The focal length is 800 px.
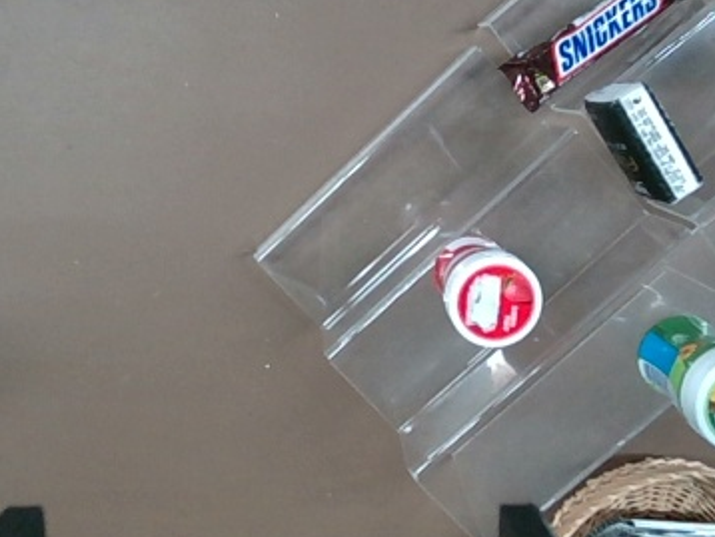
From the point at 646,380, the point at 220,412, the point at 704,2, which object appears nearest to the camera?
the point at 646,380

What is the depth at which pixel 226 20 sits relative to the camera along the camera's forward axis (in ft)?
1.867

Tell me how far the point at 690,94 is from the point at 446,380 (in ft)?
0.908

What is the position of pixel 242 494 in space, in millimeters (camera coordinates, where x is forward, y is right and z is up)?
(642, -93, -182)

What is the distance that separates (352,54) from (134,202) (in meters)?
0.198

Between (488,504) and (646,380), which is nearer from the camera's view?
(646,380)

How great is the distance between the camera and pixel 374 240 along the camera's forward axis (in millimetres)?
605

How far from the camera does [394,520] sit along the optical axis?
0.651 meters

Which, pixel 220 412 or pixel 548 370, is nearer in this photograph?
pixel 548 370

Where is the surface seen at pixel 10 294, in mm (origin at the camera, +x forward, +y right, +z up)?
(607, -269, -20)

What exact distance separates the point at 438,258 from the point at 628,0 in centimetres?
20.6

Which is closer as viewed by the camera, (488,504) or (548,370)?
(548,370)

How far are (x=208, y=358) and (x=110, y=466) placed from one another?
121mm

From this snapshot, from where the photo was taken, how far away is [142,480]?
2.092 feet

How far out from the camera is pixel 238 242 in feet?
1.977

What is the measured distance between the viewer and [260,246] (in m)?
0.601

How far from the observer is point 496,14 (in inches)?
22.40

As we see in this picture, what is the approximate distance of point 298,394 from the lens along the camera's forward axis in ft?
2.057

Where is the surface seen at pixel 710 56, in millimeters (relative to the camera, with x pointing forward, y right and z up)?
(586, 257, 155)

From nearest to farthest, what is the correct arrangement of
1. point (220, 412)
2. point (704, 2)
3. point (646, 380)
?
point (646, 380)
point (704, 2)
point (220, 412)

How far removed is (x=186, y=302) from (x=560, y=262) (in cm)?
28.8

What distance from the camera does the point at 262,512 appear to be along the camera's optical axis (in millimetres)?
646

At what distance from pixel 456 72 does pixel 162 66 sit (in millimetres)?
216
